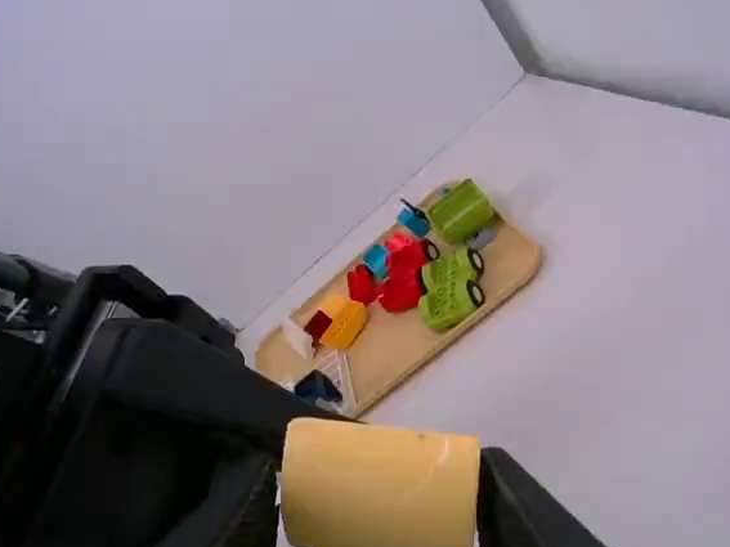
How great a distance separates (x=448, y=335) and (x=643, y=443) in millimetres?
204

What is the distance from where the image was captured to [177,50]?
0.675 metres

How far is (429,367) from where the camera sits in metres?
0.485

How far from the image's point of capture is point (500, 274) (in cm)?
50.2

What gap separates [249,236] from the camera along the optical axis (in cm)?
80.6

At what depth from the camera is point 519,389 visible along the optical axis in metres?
0.396

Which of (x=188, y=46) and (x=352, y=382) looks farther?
(x=188, y=46)

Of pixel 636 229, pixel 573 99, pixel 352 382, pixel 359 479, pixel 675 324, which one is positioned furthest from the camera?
pixel 573 99

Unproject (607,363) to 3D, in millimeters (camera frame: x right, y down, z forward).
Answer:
(176, 65, 359)

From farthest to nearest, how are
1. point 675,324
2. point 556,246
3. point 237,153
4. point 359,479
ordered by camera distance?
point 237,153 → point 556,246 → point 675,324 → point 359,479

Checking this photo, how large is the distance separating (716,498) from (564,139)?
1.436 feet

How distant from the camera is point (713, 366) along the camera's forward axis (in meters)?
0.308

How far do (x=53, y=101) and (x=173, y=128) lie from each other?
5.84 inches

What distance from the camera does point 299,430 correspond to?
9.0 cm

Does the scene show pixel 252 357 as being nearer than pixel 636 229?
No

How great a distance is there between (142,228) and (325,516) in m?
0.765

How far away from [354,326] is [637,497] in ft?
1.186

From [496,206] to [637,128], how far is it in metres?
0.165

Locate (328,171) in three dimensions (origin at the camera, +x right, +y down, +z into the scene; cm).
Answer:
(-5.5, -15.6, 78.8)

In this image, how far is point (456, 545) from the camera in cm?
8.0

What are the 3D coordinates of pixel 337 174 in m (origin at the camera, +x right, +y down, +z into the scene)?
(-0.042, -0.153, 0.793)

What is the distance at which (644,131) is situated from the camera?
0.507m

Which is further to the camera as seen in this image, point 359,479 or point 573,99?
point 573,99
